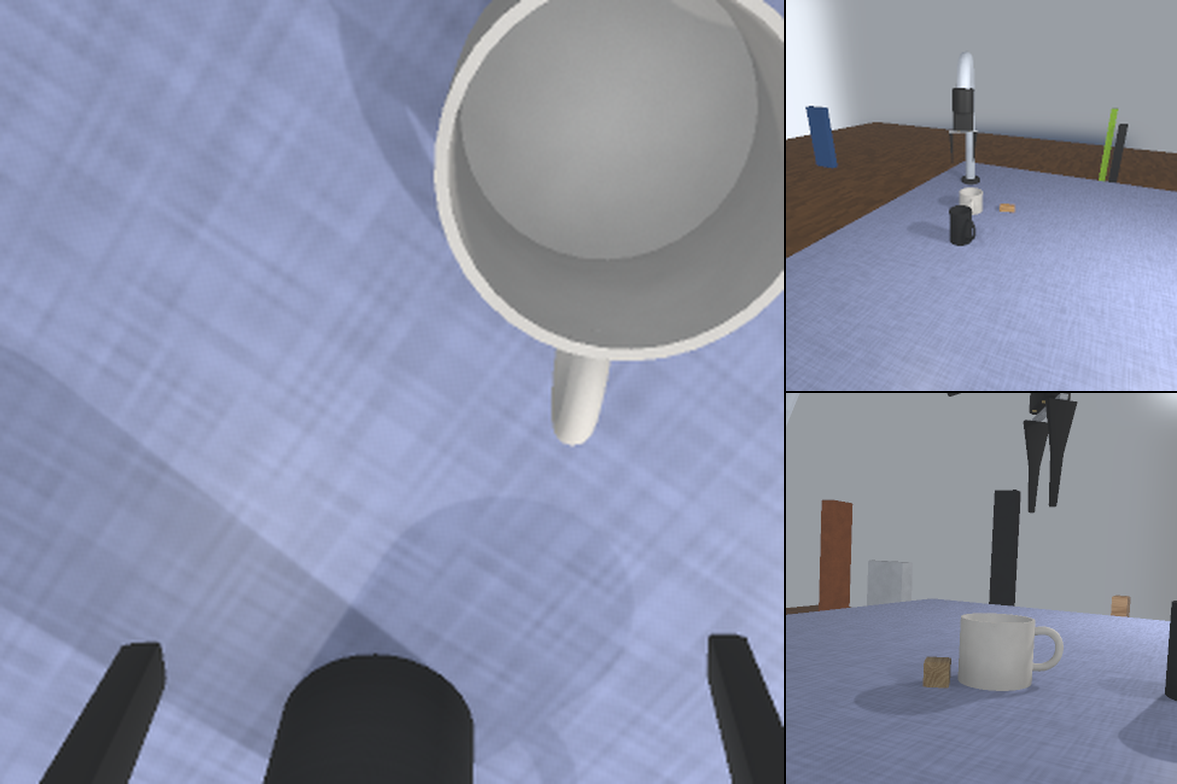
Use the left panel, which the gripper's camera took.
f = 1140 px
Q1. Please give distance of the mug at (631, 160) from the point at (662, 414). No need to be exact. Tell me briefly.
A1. Roughly 3 inches in a straight line.

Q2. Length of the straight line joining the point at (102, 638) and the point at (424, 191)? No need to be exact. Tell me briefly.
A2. Somewhere around 8 inches.

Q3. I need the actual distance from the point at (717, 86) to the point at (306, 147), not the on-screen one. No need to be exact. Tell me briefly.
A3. The distance is about 5 inches.

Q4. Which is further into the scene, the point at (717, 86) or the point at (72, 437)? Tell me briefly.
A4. That's the point at (72, 437).

